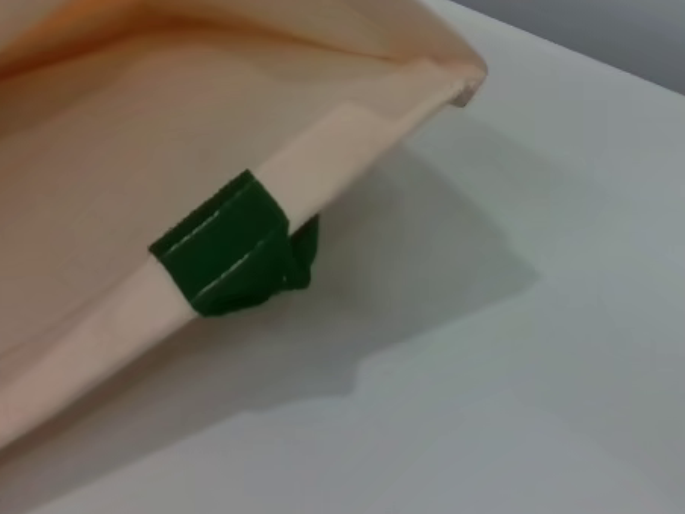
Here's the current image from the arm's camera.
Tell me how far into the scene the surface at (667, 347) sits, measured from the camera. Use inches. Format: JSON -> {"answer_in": 12.3}
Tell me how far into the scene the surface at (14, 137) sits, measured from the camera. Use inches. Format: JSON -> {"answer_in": 15.1}
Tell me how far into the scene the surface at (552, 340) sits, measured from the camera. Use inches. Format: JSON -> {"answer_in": 12.6}
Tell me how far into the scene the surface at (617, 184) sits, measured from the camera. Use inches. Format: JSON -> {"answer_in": 14.7}
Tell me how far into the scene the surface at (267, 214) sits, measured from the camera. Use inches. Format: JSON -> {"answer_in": 11.6}
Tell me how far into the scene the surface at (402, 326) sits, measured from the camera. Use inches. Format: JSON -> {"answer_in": 13.1}
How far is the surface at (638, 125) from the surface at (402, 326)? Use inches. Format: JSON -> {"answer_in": 6.0}
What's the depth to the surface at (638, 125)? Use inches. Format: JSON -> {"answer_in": 15.7}
